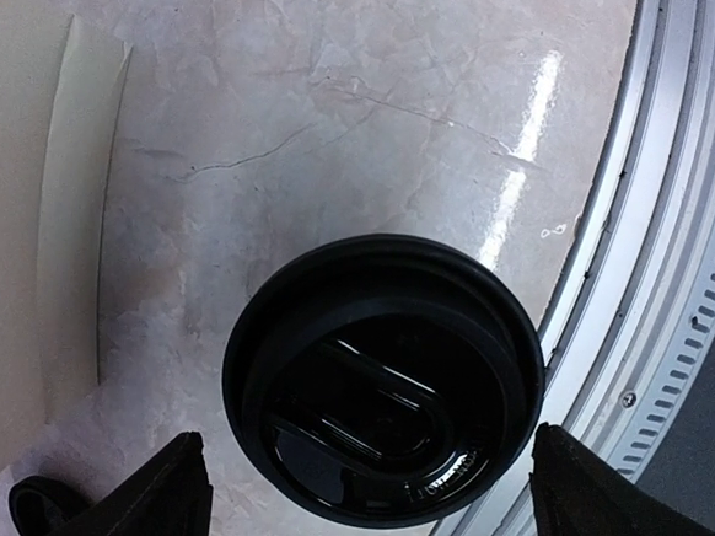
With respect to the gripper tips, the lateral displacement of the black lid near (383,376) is 4 millimetres to the right.
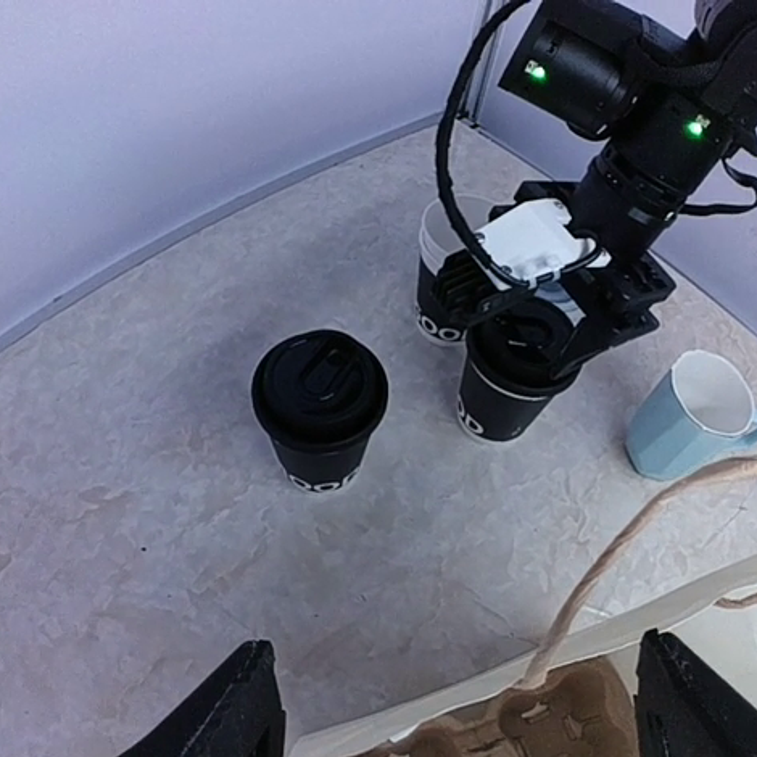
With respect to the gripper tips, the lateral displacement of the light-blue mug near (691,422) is 183 millimetres to the right.
